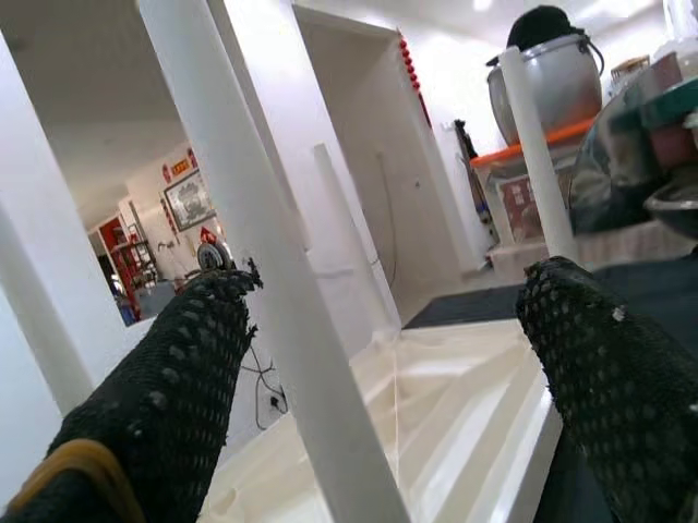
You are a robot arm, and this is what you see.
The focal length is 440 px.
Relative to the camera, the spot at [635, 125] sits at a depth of 39.7 in.
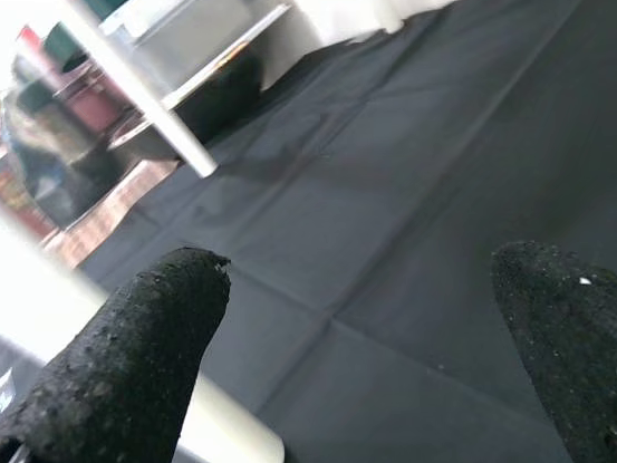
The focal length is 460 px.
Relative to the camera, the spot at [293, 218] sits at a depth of 15.9 in.
